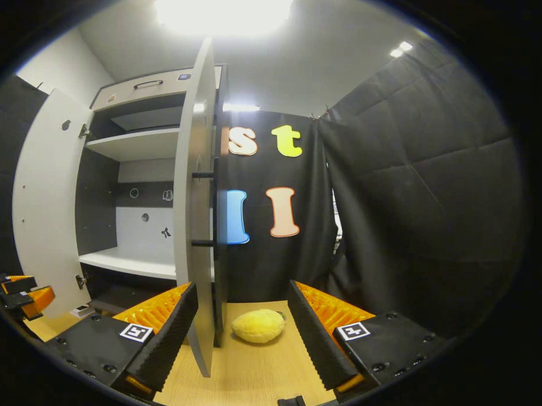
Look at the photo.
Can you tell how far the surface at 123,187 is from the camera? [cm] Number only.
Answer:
59.1
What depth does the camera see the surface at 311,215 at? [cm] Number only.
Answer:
102.2
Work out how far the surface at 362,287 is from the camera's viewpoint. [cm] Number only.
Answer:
73.9
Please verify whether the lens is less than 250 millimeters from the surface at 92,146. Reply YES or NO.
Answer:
NO
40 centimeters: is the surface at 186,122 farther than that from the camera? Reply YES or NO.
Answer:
NO
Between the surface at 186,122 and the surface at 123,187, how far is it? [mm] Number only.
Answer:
635
